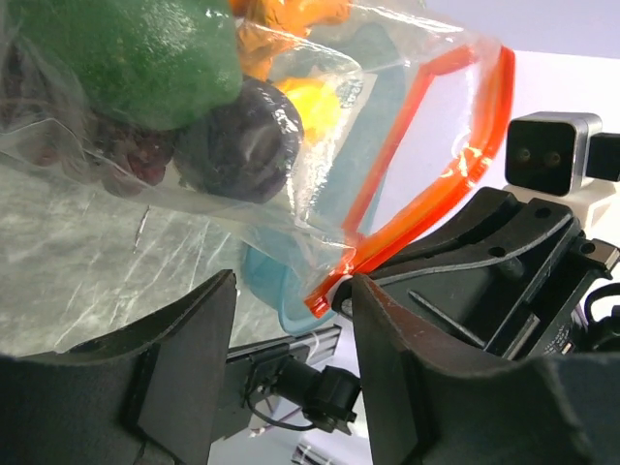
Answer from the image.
The camera sees pixel 555,134 at a depth of 0.202 m.
The camera sees pixel 557,345 at a depth of 0.198 m.
The camera sees pixel 417,328 at a depth of 0.090 m.
The camera sees pixel 411,219 at a depth of 0.168 m.
The camera sees pixel 255,356 at a depth of 0.541 m.
The camera sees pixel 347,402 at a depth of 0.543 m.
In camera coordinates, pixel 374,339 has a depth of 0.099 m.
